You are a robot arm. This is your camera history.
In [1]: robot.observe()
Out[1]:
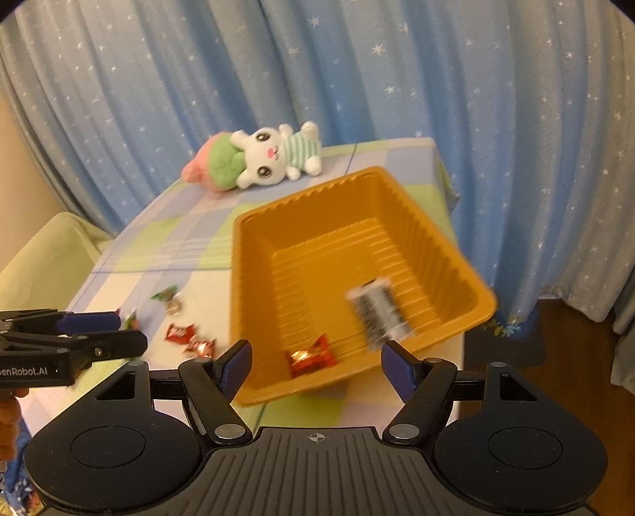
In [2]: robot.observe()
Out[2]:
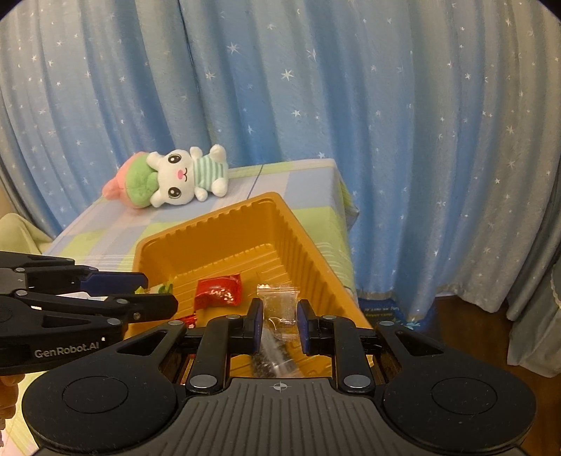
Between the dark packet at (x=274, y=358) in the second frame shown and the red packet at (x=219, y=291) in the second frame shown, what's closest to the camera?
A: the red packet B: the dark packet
B
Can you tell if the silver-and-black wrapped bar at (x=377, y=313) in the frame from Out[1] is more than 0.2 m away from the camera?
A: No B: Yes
B
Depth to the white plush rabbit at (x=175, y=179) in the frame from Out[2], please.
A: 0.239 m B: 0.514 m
B
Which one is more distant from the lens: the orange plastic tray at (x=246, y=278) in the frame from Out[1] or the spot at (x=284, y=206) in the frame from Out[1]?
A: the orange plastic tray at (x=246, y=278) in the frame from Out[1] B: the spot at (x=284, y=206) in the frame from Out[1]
B
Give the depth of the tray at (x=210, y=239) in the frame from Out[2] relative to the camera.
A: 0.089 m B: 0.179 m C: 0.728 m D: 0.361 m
D
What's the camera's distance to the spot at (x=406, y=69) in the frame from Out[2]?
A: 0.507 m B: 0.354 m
A
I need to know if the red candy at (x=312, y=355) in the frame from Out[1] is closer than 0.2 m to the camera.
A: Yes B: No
B
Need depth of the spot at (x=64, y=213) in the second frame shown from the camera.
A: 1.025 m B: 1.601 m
A
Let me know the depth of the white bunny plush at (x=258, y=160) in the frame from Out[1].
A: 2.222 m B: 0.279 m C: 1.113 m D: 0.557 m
D
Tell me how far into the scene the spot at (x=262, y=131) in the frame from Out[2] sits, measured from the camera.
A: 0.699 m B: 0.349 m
A
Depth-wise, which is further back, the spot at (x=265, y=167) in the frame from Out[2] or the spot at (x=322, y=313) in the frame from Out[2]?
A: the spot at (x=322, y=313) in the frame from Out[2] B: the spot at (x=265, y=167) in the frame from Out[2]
B
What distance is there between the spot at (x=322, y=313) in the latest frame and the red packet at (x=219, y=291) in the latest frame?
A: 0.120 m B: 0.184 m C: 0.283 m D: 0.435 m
A
